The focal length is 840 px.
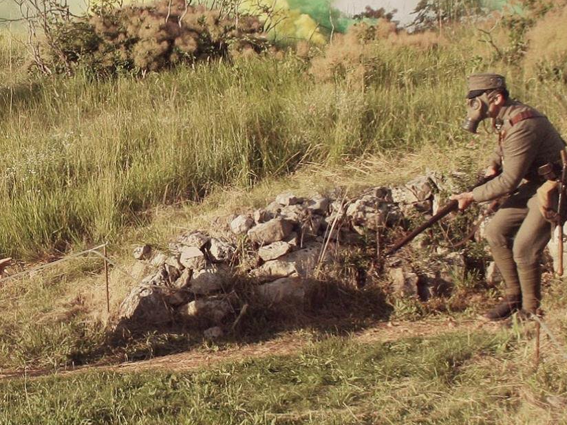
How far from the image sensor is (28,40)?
1597 cm

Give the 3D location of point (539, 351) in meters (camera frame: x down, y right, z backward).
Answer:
(0.91, 1.69, -5.69)

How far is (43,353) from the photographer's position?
24.4 ft

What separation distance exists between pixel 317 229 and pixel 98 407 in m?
3.39

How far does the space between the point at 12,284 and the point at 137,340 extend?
2000 mm

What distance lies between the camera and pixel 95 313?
313 inches

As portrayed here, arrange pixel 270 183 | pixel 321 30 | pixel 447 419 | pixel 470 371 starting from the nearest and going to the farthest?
pixel 447 419 → pixel 470 371 → pixel 270 183 → pixel 321 30

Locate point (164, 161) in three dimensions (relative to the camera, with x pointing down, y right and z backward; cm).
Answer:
(-62, -144, -1018)

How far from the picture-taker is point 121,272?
28.0ft

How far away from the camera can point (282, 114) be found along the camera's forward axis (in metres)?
11.0

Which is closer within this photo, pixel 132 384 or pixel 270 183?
pixel 132 384

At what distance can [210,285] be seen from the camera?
8.03 meters

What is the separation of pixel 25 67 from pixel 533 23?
935 centimetres

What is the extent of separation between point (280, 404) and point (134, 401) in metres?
1.01

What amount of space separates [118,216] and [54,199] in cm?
82

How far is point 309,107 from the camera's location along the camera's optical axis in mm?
10898

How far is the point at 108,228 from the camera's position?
30.9 ft

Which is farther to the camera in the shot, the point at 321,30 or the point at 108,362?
the point at 321,30

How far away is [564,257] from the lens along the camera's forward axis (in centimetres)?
805

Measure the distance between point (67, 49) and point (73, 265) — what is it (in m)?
7.25

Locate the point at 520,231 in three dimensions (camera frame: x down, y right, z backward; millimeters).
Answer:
(146, 1941, -6938)

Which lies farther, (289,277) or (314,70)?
(314,70)

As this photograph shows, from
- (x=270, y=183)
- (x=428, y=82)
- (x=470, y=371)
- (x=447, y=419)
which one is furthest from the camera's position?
(x=428, y=82)
